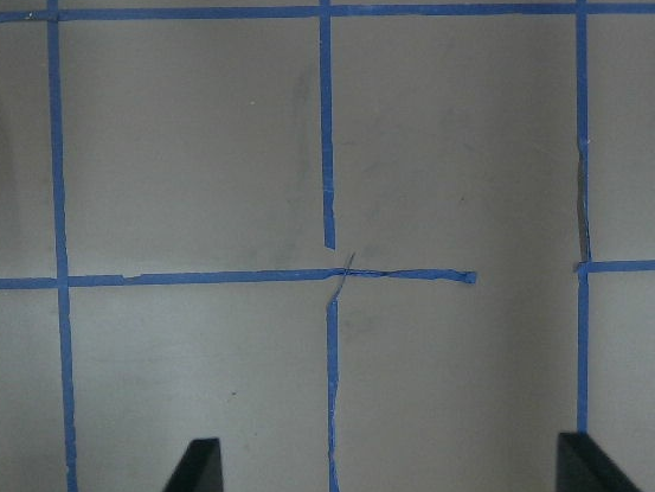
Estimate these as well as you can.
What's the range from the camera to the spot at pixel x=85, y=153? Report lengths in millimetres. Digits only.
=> 500
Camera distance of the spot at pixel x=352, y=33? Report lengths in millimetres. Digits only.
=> 498
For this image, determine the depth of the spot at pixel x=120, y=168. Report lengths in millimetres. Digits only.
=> 502
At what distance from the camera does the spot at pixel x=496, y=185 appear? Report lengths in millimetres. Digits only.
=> 506
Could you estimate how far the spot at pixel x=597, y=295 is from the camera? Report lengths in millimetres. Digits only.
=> 513
